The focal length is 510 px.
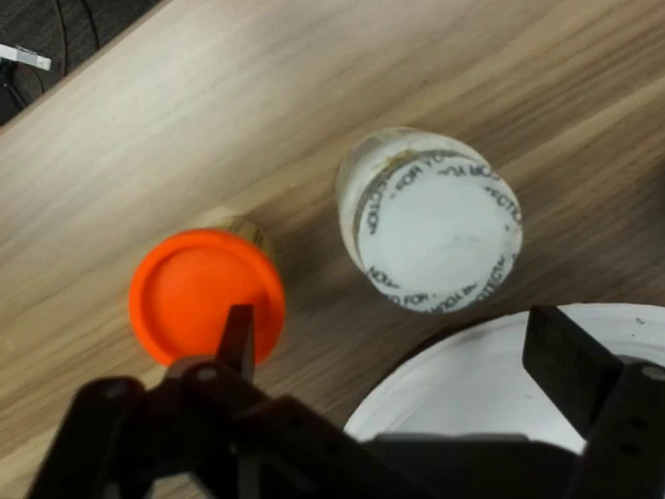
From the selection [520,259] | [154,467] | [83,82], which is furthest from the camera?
[520,259]

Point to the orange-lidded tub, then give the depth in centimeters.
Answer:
(190, 285), 16.2 centimeters

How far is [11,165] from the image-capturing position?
202mm

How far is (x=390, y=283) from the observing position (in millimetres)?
128

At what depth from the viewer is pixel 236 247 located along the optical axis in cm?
15.6

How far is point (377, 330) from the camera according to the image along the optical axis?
0.223 metres

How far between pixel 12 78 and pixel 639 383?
149.9 centimetres

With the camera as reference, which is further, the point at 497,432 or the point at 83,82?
the point at 497,432

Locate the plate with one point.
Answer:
[460, 394]

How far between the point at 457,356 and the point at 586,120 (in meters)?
0.102

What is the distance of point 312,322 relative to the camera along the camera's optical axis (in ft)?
0.728

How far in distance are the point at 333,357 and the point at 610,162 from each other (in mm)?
136

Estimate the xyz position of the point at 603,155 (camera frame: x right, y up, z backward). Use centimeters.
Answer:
(10.4, 3.6, -20.4)

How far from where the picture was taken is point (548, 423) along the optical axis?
234 millimetres

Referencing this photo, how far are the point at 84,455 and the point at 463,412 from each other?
182 millimetres

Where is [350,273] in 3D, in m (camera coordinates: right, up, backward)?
(0.007, -0.010, -0.216)

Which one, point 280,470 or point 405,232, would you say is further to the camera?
point 405,232

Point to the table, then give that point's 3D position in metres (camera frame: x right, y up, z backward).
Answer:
[183,137], at (-0.060, 0.045, -0.200)

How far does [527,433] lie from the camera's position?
0.236m

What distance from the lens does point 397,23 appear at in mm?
190
